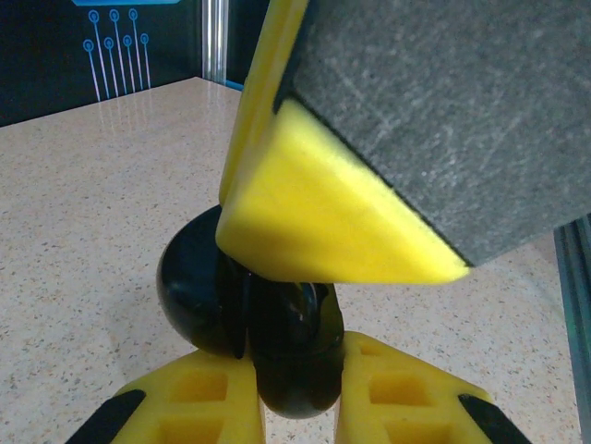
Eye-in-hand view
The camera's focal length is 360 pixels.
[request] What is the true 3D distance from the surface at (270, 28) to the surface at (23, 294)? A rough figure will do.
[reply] 31cm
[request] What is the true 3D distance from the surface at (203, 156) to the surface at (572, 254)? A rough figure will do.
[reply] 50cm
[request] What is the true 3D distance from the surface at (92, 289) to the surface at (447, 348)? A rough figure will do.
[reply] 30cm
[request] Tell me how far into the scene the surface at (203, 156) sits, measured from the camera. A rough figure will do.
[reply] 50cm
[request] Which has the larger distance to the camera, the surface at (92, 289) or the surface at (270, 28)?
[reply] The surface at (92, 289)
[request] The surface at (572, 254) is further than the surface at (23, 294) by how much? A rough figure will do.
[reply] 18cm
